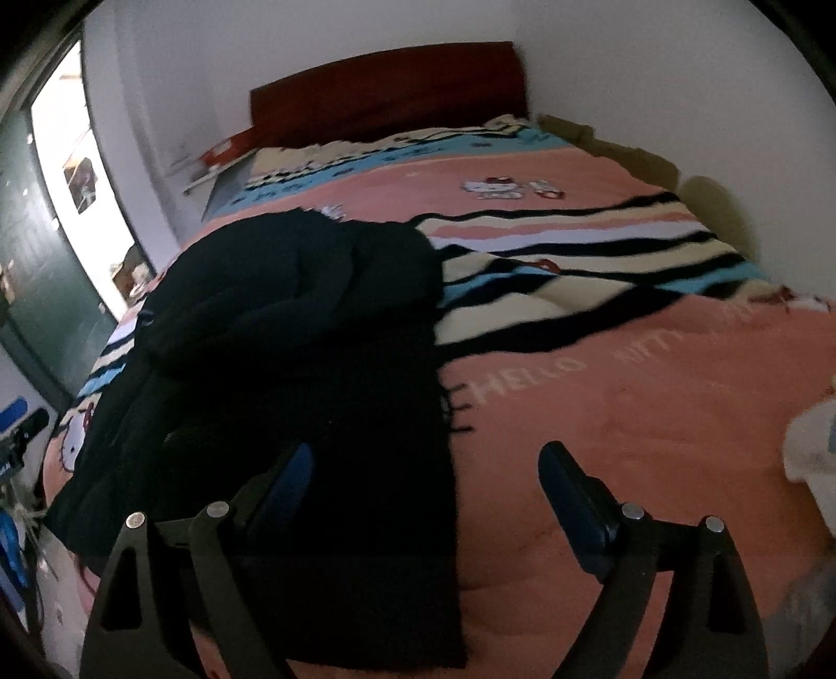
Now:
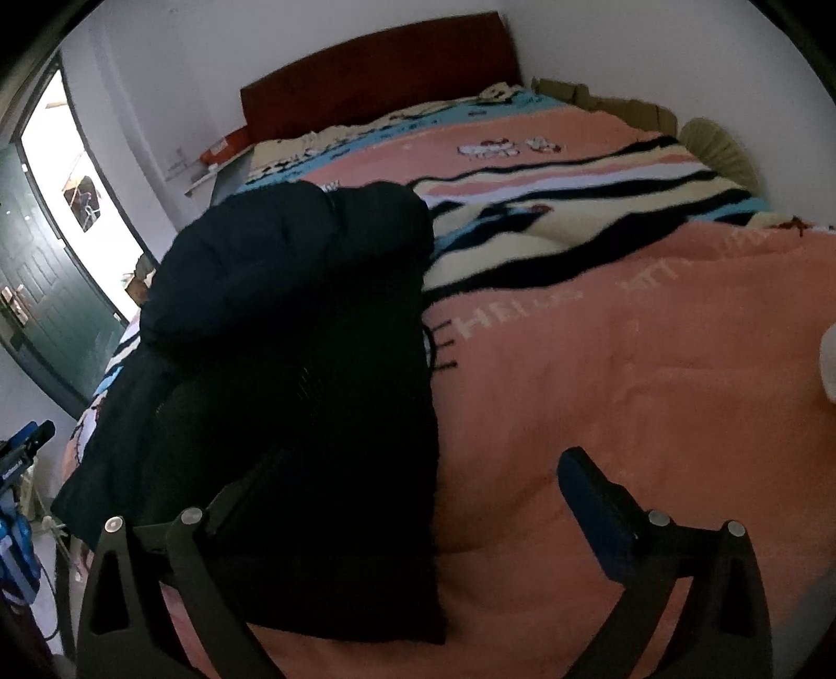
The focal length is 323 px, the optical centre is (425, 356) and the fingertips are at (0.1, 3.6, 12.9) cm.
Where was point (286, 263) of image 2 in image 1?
[300, 305]
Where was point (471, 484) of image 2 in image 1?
[486, 532]
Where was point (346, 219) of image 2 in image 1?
[359, 265]
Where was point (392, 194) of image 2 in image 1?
[405, 243]
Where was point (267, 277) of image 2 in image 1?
[280, 318]
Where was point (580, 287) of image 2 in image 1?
[581, 356]
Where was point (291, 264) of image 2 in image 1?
[305, 306]
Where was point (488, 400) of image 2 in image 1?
[500, 463]
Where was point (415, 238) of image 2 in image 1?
[427, 291]
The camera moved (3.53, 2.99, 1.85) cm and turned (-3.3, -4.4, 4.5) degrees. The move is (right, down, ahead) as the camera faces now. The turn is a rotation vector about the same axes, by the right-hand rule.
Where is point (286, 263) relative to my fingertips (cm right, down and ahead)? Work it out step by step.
Same point in image 1: (300, 305)
Lens distortion: too large to triangulate
Depth by eye ≈ 28.3 cm
Right of the camera ≈ -13.5 cm
Down from the camera ≈ -9.0 cm
From the fingertips = (right, down, depth) − fingertips = (-13.5, -9.0, 28.3) − (0.1, 3.6, 12.9) = (-13.6, -12.6, 15.4) cm
Would closing now pinch that exact spot? no
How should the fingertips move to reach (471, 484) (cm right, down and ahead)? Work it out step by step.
Same point in image 1: (486, 532)
Lens distortion: too large to triangulate
Depth by eye ≈ 16.5 cm
Right of the camera ≈ 2.5 cm
Down from the camera ≈ 7.0 cm
From the fingertips = (right, down, depth) − fingertips = (2.5, 7.0, 16.5) − (0.1, 3.6, 12.9) = (2.4, 3.4, 3.6) cm
Would closing now pinch that exact spot? no
